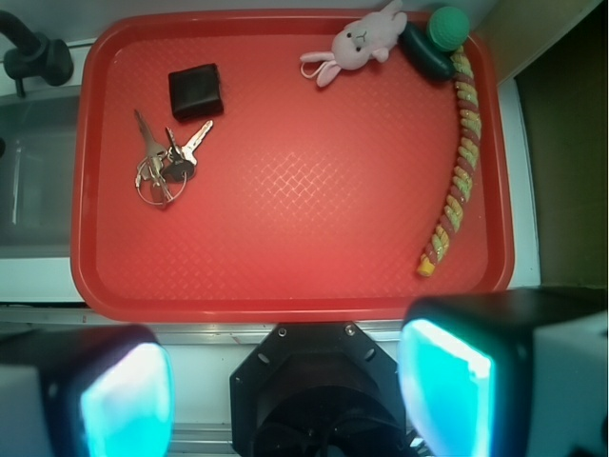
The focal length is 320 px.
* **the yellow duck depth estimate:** not in view
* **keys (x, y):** (x=178, y=171)
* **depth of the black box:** 284 millimeters
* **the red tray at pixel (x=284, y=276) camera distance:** 293 millimeters
